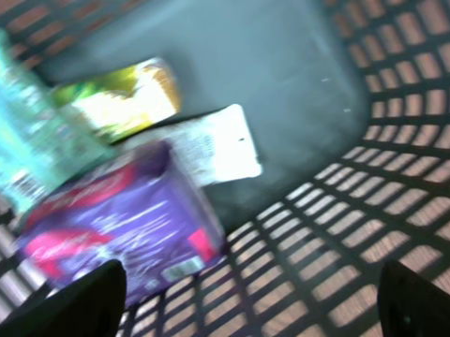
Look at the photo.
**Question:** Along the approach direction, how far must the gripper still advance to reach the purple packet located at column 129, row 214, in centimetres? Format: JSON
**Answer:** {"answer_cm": 10.7}

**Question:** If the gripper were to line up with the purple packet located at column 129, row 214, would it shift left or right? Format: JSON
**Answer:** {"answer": "left"}

